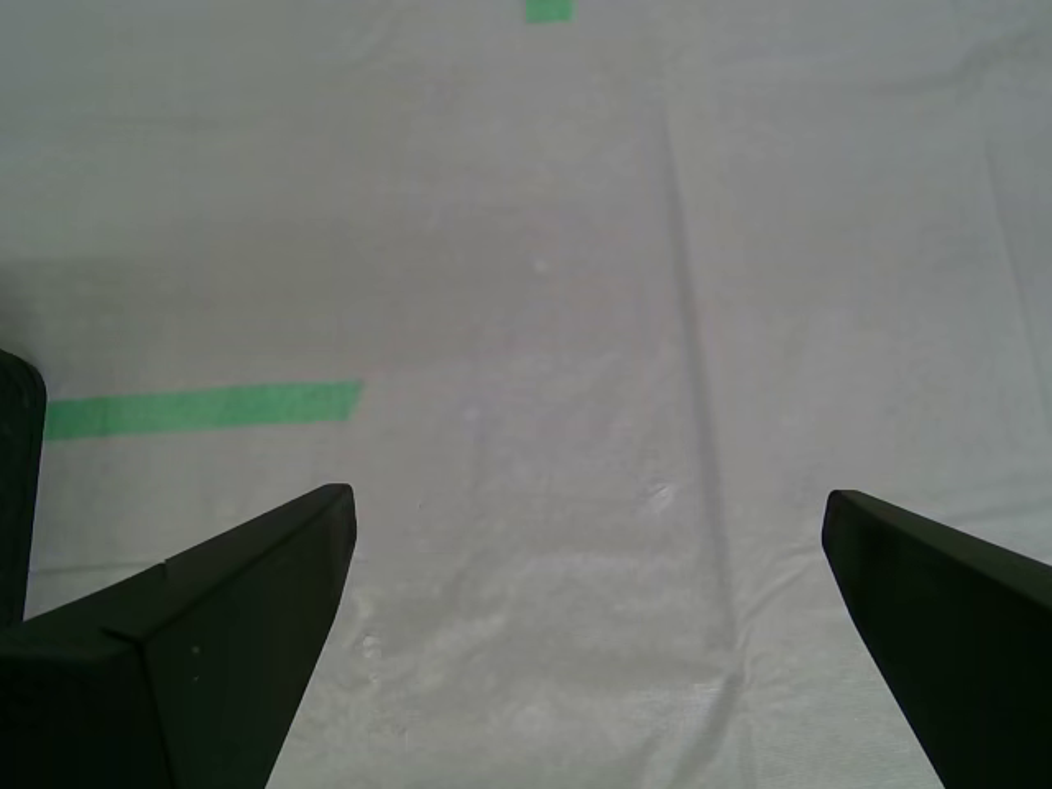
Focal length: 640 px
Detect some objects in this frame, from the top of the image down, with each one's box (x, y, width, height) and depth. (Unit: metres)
- black object: [0, 350, 46, 280]; 0.286 m
- green tape strip: [44, 381, 318, 60]; 0.298 m

